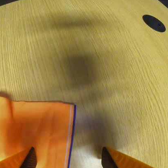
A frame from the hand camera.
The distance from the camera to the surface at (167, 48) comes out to 190 mm.
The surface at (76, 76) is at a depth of 153 mm.
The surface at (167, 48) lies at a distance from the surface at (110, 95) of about 151 mm.
